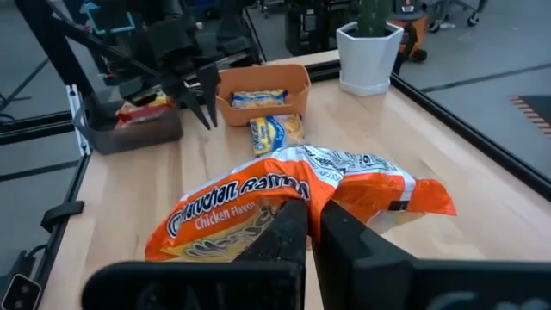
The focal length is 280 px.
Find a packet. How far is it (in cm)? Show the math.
Pixel: (276, 130)
Endpoints: (252, 138), (302, 126)
Size in pixels = sqrt((302 - 252)**2 + (138 - 126)**2) = 51 px
True size ~ 10.1 cm
Depth = focal length * true size / size in pixels = 280 * 10.1 / 51 = 55.5 cm
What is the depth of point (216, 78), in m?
0.387
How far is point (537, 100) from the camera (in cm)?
205.8
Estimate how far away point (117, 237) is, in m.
0.411
